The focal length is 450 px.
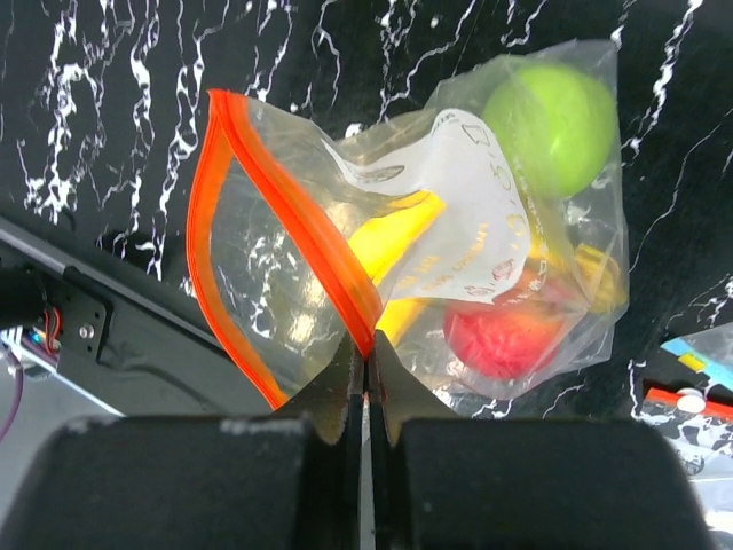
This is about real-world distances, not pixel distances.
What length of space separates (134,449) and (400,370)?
0.076 m

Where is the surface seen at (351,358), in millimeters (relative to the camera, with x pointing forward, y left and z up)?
(113, 5, -20)

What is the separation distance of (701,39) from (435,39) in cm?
17.0

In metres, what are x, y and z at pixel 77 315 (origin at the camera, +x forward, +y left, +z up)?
(0.461, 0.305, -0.037)

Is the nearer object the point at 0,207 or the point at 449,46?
the point at 449,46

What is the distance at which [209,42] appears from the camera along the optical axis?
1.243 feet

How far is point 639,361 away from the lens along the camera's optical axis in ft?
1.056

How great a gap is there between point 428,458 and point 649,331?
34.5 cm

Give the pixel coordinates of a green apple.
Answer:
[550, 127]

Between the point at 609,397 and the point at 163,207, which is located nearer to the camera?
the point at 609,397

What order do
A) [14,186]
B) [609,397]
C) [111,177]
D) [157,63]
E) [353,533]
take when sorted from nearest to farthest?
[353,533]
[609,397]
[157,63]
[111,177]
[14,186]

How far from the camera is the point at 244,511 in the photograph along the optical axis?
30mm

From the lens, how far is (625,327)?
32.1 cm

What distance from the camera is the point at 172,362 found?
44.5 cm

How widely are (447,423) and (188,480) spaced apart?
0.019 m

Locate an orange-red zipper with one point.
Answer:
(296, 211)

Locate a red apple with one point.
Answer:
(504,337)

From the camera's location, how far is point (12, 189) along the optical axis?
1.552 ft

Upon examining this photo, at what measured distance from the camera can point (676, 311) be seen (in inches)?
12.19

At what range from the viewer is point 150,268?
437 mm

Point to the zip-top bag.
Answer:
(481, 229)

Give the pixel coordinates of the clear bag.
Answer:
(389,142)
